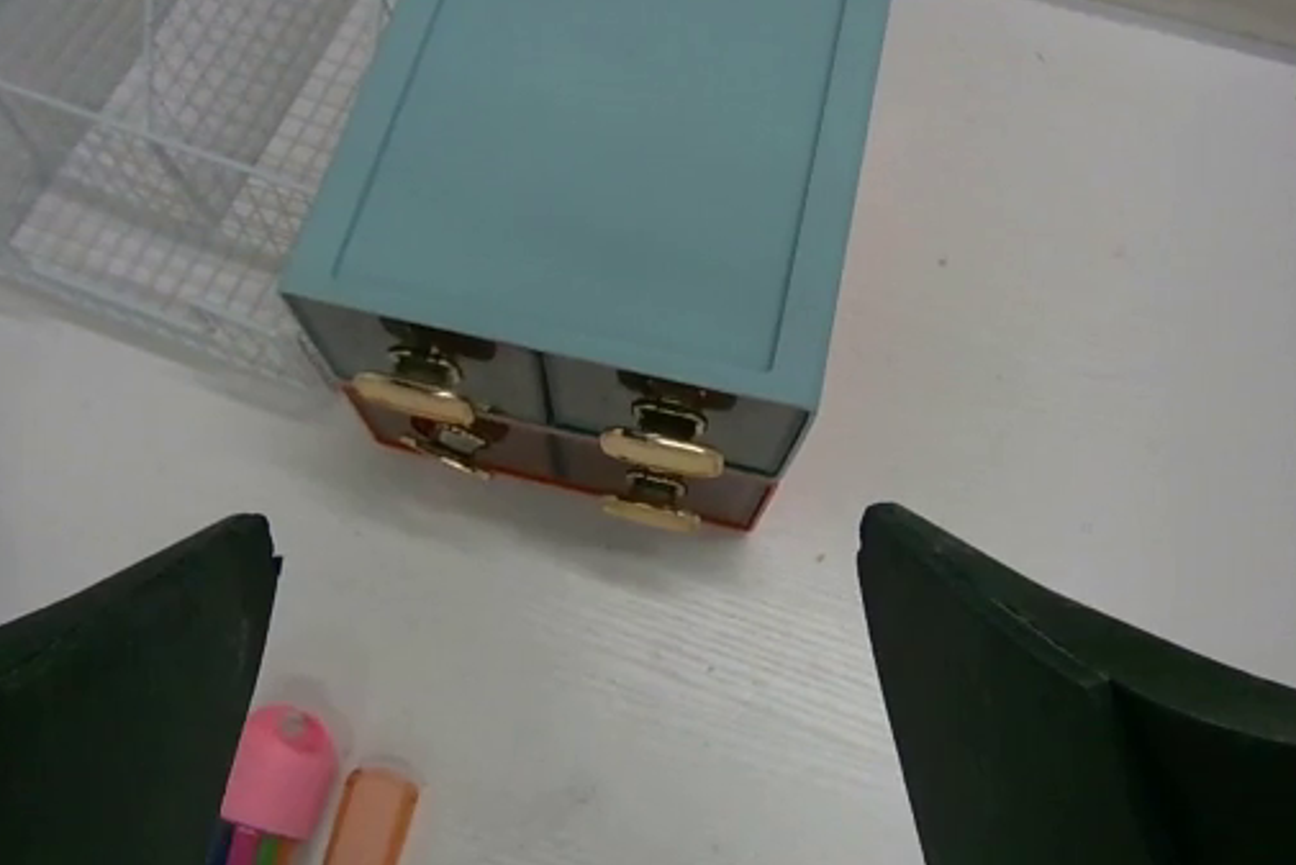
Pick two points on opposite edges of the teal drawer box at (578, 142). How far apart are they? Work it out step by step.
Real size ≈ 16.0 cm
Endpoints: (358, 101), (855, 195)
Size in the image = √((855 − 358)² + (195 − 101)²) = 506 px
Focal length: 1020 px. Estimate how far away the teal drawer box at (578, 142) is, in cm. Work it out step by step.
Distance from the camera = focal length × real size ÷ size in the image = 1020 × 16.0 ÷ 506 = 32.3 cm
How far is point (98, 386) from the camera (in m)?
0.451
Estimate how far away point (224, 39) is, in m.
0.522
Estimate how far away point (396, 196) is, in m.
0.314
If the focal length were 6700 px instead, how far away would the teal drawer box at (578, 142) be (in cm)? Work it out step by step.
Distance from the camera = focal length × real size ÷ size in the image = 6700 × 16.0 ÷ 506 = 211.9 cm
